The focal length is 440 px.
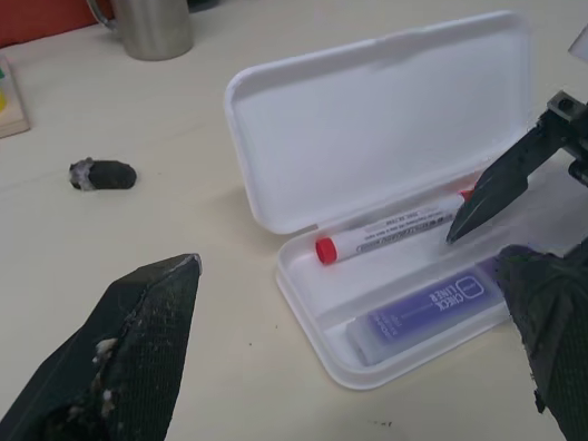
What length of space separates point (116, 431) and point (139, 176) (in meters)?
0.262

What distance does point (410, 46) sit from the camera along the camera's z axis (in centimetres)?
23.9

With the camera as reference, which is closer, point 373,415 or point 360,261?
point 373,415

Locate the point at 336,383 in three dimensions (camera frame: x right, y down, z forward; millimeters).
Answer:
(20, 74, 197)

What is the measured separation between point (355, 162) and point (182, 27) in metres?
0.277

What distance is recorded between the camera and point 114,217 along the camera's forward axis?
27.7 centimetres

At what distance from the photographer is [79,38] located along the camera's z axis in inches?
18.51

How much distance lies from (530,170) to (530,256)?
14.1 cm

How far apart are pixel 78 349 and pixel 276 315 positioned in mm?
163

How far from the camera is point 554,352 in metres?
0.077

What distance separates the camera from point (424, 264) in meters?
0.239

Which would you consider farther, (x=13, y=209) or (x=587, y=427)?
(x=13, y=209)

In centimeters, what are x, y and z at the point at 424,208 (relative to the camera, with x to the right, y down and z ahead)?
(7.8, -0.7, 26.0)

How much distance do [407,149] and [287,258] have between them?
0.317ft

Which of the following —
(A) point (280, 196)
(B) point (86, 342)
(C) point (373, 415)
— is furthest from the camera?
(A) point (280, 196)

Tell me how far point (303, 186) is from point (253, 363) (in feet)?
0.310

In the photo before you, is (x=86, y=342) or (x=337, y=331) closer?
(x=86, y=342)

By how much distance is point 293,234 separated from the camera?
25.8 cm

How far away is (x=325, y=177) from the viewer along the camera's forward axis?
242 millimetres

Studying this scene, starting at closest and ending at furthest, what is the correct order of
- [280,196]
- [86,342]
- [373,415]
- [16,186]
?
[86,342] < [373,415] < [280,196] < [16,186]

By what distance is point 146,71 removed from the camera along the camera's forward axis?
1.368 feet

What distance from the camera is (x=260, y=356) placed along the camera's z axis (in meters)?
0.207

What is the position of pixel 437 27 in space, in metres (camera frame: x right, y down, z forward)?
(0.079, -0.107, 0.239)
